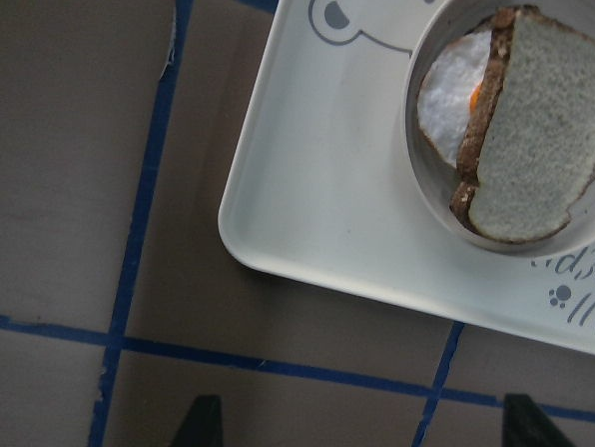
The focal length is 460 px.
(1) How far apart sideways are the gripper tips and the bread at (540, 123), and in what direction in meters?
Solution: Looks like 0.118 meters right.
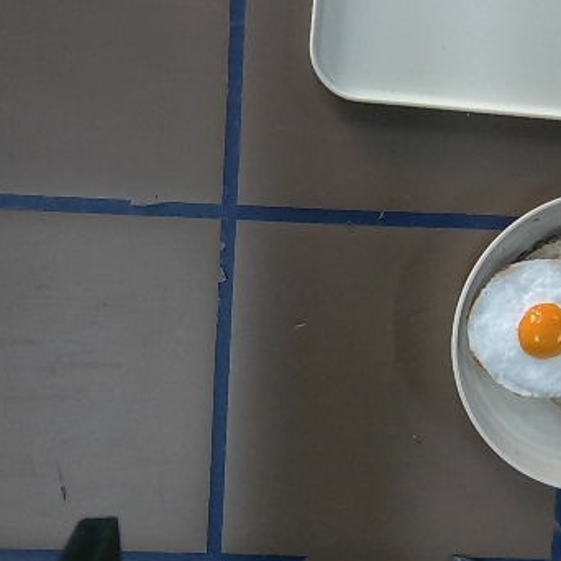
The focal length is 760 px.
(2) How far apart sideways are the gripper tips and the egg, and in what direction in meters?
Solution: Looks like 0.149 meters right.
